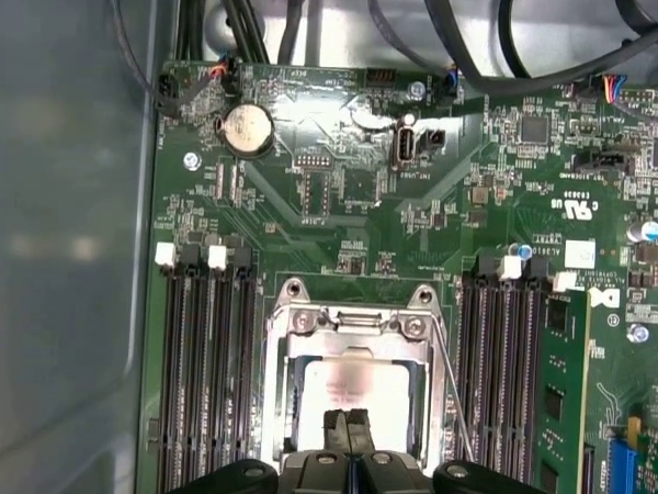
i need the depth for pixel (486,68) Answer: 20 cm
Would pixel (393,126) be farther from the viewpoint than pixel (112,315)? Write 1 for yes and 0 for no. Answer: 1
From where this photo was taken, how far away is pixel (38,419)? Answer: 12 cm
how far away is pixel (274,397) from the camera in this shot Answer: 18 cm
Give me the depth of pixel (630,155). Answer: 19 cm
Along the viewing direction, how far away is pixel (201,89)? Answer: 17 cm
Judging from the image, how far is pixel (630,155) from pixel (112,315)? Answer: 22 cm
